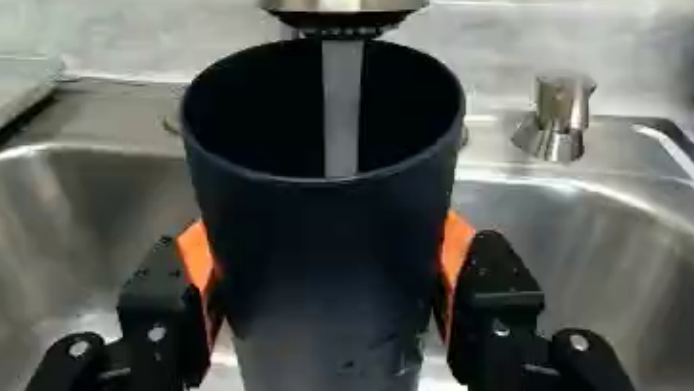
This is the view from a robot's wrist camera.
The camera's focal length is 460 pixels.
Operator: right or left: where does the dark cup at (326, 259) have to go to get to the faucet at (551, 129)?
Robot: right
Operator: To get to the dark cup at (326, 259), which way along the depth axis does the faucet at (551, 129) move, closer to the camera or farther from it?
Robot: closer
Operator: which way does the dark cup at (326, 259) move in the image to get to the faucet at (551, 129), up or down?
Robot: up
